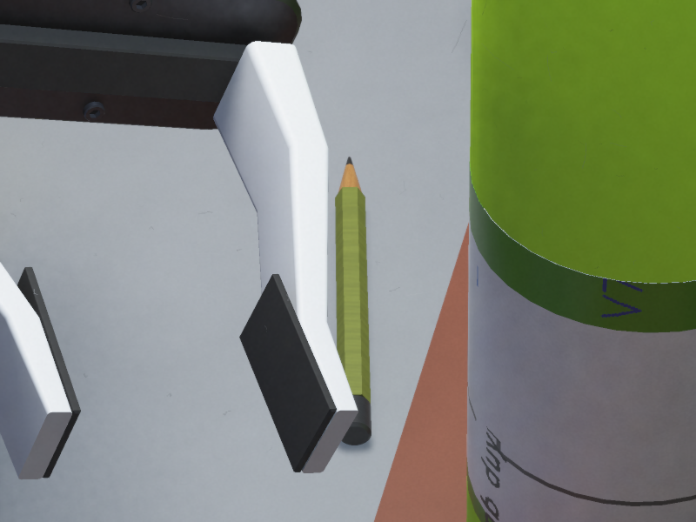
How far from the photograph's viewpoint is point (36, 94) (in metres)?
0.509

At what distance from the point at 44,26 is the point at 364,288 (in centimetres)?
28.1

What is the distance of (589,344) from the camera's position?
0.555 meters

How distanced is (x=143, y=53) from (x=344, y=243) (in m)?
0.276

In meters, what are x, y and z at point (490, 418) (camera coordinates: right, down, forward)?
(0.038, 0.042, 0.601)

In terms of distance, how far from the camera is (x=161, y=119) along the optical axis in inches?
20.80

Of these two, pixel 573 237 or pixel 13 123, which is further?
pixel 13 123

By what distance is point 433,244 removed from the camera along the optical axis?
0.785 m

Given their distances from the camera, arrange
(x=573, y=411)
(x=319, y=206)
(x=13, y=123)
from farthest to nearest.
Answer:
(x=13, y=123) → (x=573, y=411) → (x=319, y=206)

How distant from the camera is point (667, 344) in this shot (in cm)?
55.1

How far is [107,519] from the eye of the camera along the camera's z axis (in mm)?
695

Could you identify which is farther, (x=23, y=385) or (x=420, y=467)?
(x=420, y=467)

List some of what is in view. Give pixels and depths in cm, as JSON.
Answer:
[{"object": "pencil", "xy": [353, 300], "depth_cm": 75.0}]

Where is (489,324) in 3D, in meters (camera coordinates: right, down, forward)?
(0.036, 0.016, 0.580)

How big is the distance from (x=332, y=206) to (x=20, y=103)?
30.1 centimetres

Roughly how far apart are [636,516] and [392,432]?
0.462ft

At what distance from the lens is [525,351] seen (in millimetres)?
570

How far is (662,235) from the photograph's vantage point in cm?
52.7
